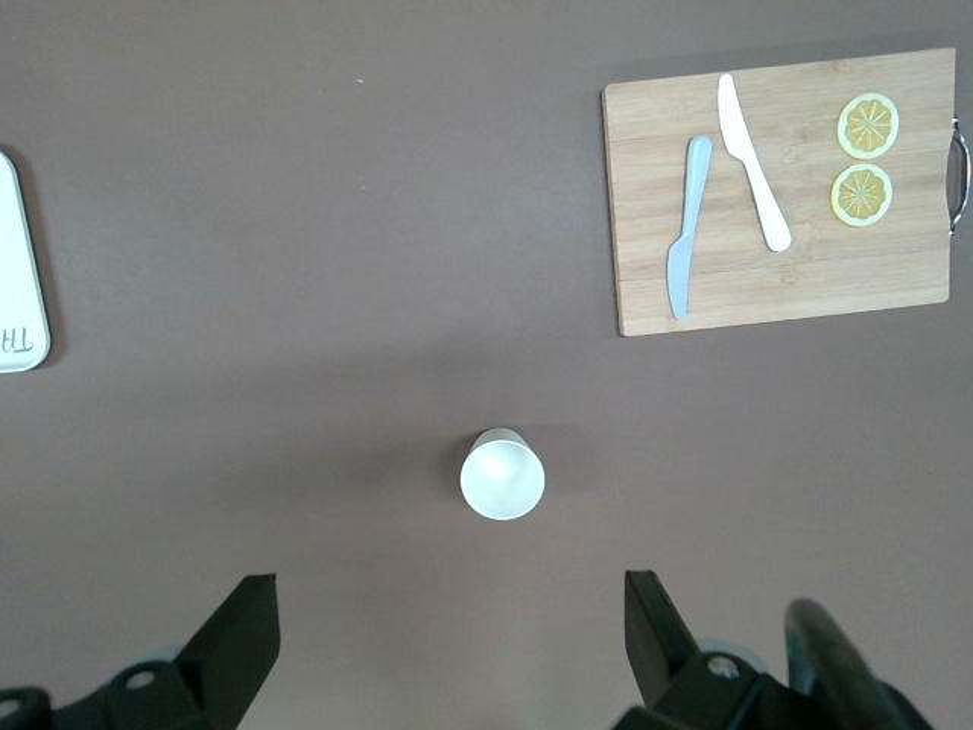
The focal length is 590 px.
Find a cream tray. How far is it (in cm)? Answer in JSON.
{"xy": [17, 274], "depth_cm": 57.1}
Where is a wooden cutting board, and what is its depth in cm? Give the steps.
Location: (792, 257)
Endpoints: (773, 67), (800, 318)
Size in the image = sqrt((800 - 773)**2 + (318 - 67)**2) = 252 px
Real size ~ 24.2 cm
Distance from the camera = focal length * real size / size in the image = 590 * 24.2 / 252 = 56.7 cm
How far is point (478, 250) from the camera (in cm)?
58.4
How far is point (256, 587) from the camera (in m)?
0.143
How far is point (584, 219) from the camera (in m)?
0.581
